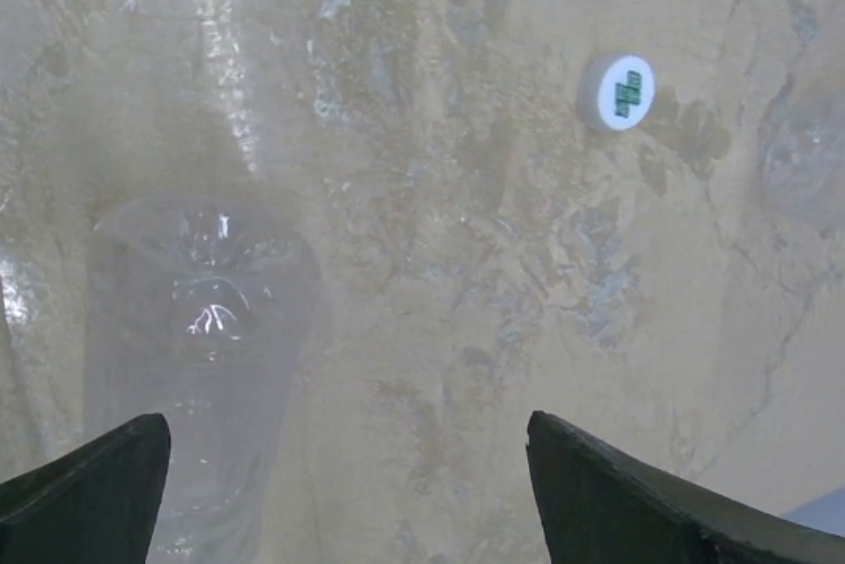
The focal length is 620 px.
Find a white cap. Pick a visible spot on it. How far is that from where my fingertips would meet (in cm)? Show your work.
Where the fingertips would meet: at (346, 427), depth: about 14.9 cm
White cap: at (618, 81), depth: about 25.0 cm
Forward = object depth - fingertip depth = 25.0 - 14.9 = 10.1 cm
Right of the fingertips: about 11.0 cm
Down from the fingertips: about -12.8 cm
Distance = sqrt(forward^2 + right^2 + down^2) = sqrt(10.1^2 + 11.0^2 + (-12.8)^2) = 19.7 cm
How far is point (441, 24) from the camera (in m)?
0.229
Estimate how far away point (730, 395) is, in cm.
37.3
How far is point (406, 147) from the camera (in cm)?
24.3
